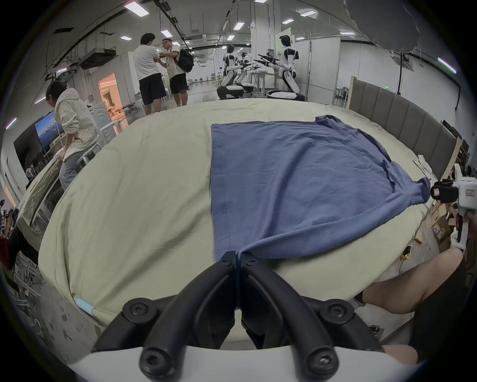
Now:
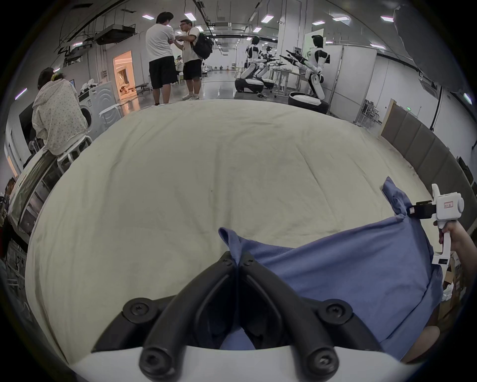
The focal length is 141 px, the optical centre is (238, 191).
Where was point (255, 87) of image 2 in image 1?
[236, 92]
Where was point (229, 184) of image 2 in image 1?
[224, 129]
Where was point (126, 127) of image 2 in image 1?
[142, 125]
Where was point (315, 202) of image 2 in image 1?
[272, 130]
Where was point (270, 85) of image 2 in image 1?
[249, 89]
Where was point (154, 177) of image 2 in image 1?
[181, 134]
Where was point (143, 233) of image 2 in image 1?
[182, 148]
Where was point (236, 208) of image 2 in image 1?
[229, 134]
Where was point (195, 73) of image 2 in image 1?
[181, 86]
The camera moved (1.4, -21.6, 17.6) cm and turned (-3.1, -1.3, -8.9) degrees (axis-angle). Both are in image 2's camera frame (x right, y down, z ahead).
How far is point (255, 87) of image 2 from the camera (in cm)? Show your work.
Same point in image 1: (236, 92)
Lens distortion: too large to triangulate
Depth by eye: about 285.8 cm
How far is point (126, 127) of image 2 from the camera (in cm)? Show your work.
Same point in image 1: (142, 125)
Lens distortion: too large to triangulate
Depth by eye: about 44.5 cm
